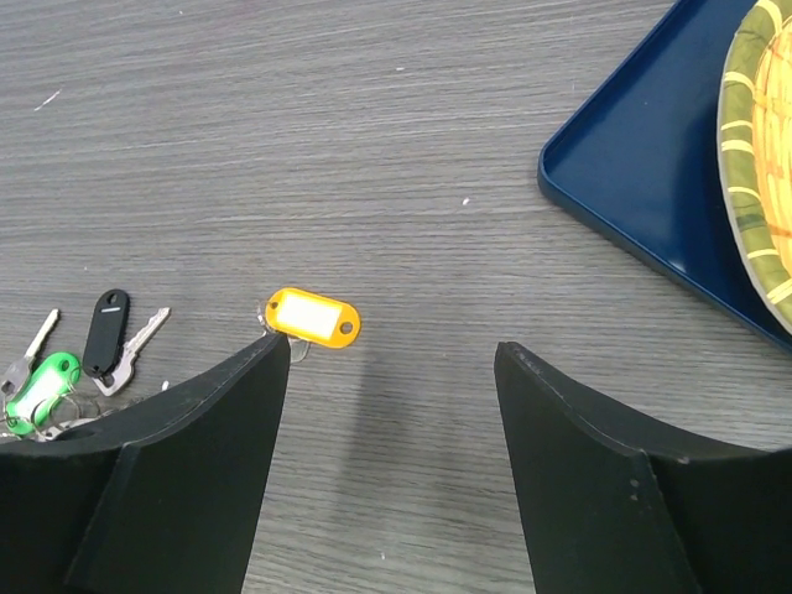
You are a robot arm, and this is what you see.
Question: Give me the longest visible dimension of the green-tagged key. Use m. Number only.
Answer: 0.048

Question: Tell me the distance from the viewpoint to the yellow tag. Use m. Number only.
Answer: 0.227

Question: how wide the yellow tag is (m)? Number only.
Answer: 0.021

Question: Compute the depth of the green-tagged key in camera coordinates. Use m. Number only.
Answer: 0.254

